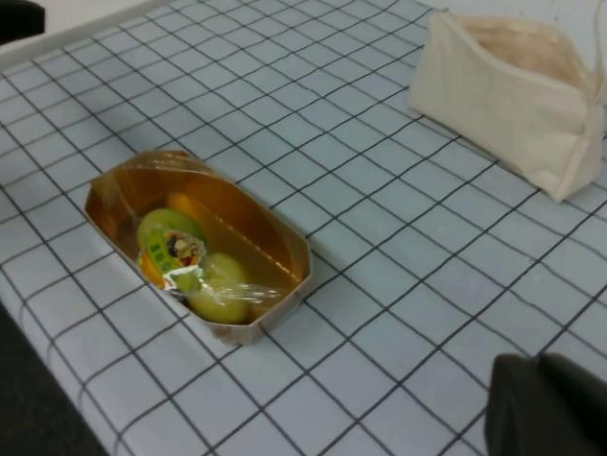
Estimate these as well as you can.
Question: Depth reading at the tan tray near (275, 307) (mm)? Format: JSON
Answer: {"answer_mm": 410}

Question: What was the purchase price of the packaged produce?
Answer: The photo cannot show that.

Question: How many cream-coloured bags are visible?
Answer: One bag.

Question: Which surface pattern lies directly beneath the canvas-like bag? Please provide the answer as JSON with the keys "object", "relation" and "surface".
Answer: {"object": "canvas-like bag", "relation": "on", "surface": "white surface with a dark grid"}

Question: What is the depth value of the point at (75, 87) (mm)? Format: JSON
Answer: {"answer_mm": 684}

